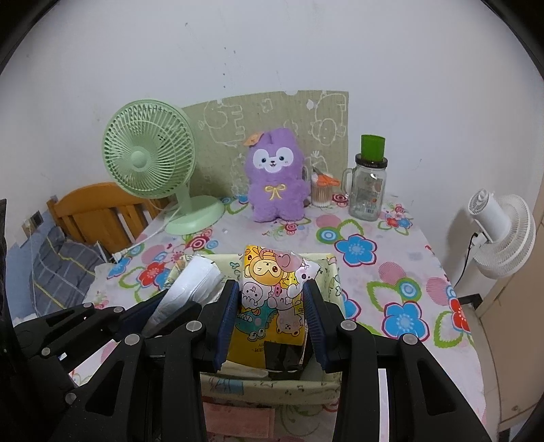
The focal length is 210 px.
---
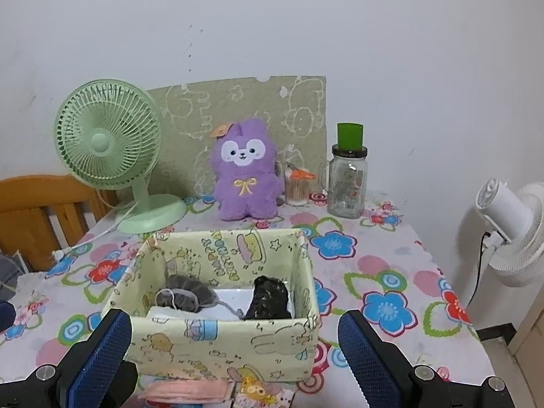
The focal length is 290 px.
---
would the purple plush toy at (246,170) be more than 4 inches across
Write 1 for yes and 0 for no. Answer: 1
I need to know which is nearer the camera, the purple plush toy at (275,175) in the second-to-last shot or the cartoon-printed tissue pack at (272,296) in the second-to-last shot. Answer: Closer: the cartoon-printed tissue pack
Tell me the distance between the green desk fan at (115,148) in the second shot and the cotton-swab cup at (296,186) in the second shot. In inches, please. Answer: Best guess: 14.5 inches.
